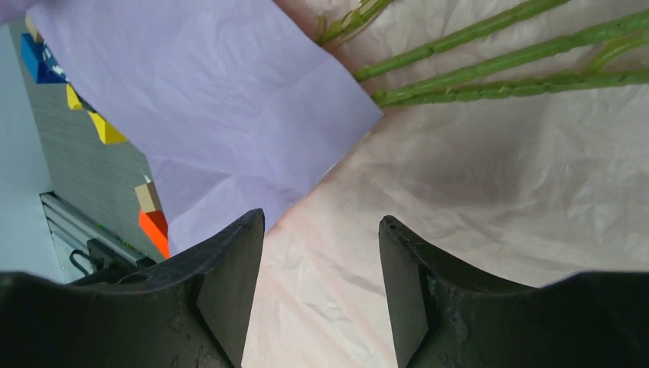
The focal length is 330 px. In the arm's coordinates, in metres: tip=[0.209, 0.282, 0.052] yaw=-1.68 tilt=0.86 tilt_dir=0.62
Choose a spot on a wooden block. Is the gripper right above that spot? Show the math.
Wooden block: pixel (145, 191)
Going straight down, the gripper lands at: (361, 202)
Offset right in the image ≈ -0.198 m
Offset up in the image ≈ -0.027 m, ignoring height (the point only appears above the landing spot because of the viewpoint)
Image right, in the arm's axes = (cos(yaw), sin(yaw)) = (cos(-1.68), sin(-1.68)) = (-0.109, -0.994)
Image up, in the arm's axes = (-sin(yaw), cos(yaw)) = (0.994, -0.109)
Move = offset right * image right + offset up * image up = -0.198 * (-0.109, -0.994) + (-0.027) * (0.994, -0.109) = (-0.005, 0.200) m
New position = tip + move = (0.209, 0.282) + (-0.005, 0.200) = (0.204, 0.482) m
Length of the move = sqrt((-0.005)^2 + 0.200^2) = 0.200 m
Lined up (within 0.02 m)? 0.200 >= 0.02, so no
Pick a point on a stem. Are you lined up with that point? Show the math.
Stem: pixel (591, 37)
Going straight down, the gripper lands at: (361, 202)
Offset right in the image ≈ 0.083 m
Offset up in the image ≈ 0.075 m
Image right, in the arm's axes = (cos(yaw), sin(yaw)) = (cos(-1.68), sin(-1.68)) = (-0.109, -0.994)
Image up, in the arm's axes = (-sin(yaw), cos(yaw)) = (0.994, -0.109)
Move = offset right * image right + offset up * image up = 0.083 * (-0.109, -0.994) + 0.075 * (0.994, -0.109) = (0.066, -0.091) m
New position = tip + move = (0.209, 0.282) + (0.066, -0.091) = (0.275, 0.191) m
Length of the move = sqrt(0.066^2 + (-0.091)^2) = 0.112 m
Lined up (within 0.02 m)? 0.112 >= 0.02, so no
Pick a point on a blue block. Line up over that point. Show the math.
Blue block: pixel (44, 77)
Going straight down, the gripper lands at: (361, 202)
Offset right in the image ≈ -0.368 m
Offset up in the image ≈ 0.068 m
Image right, in the arm's axes = (cos(yaw), sin(yaw)) = (cos(-1.68), sin(-1.68)) = (-0.109, -0.994)
Image up, in the arm's axes = (-sin(yaw), cos(yaw)) = (0.994, -0.109)
Move = offset right * image right + offset up * image up = -0.368 * (-0.109, -0.994) + 0.068 * (0.994, -0.109) = (0.108, 0.358) m
New position = tip + move = (0.209, 0.282) + (0.108, 0.358) = (0.317, 0.640) m
Length of the move = sqrt(0.108^2 + 0.358^2) = 0.374 m
Lined up before moving (within 0.02 m)? 0.374 >= 0.02, so no
